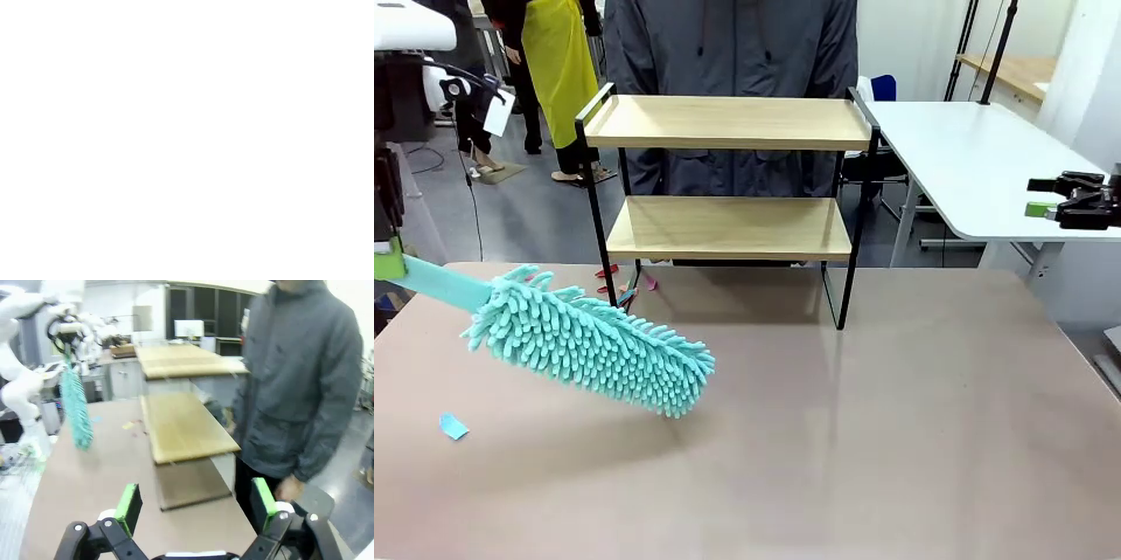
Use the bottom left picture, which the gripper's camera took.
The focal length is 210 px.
Seen from the camera, the spot at pixel (198, 548) lies at a depth of 419 millimetres.
In this photo, of the shelf at pixel (181, 420) and the spot at pixel (87, 379), the one closer to the camera is the shelf at pixel (181, 420).
distance from the shelf at pixel (181, 420) to the spot at pixel (247, 298) is roughly 7734 millimetres
The camera sees the spot at pixel (40, 539) at a depth of 385 millimetres.
The image puts the spot at pixel (154, 376) at a depth of 353 millimetres.
